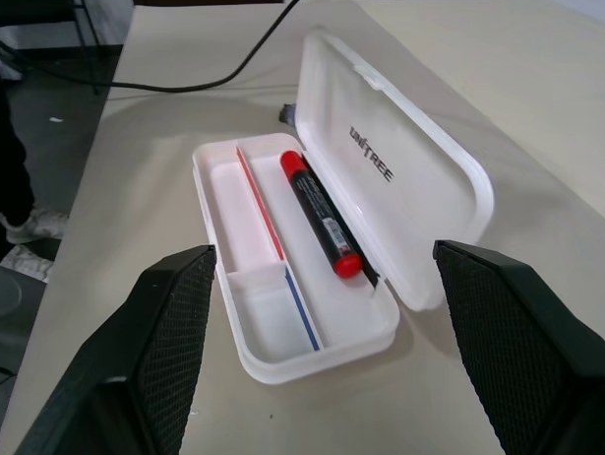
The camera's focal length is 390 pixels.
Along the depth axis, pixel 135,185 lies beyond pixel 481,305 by 21.8 centimeters.
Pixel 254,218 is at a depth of 27.2 centimeters.
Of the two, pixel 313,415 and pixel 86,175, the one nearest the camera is pixel 313,415.
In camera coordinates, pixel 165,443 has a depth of 6.5 centimeters.
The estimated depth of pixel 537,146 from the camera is 36.1 centimeters.
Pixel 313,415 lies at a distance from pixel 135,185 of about 21.6 centimeters.
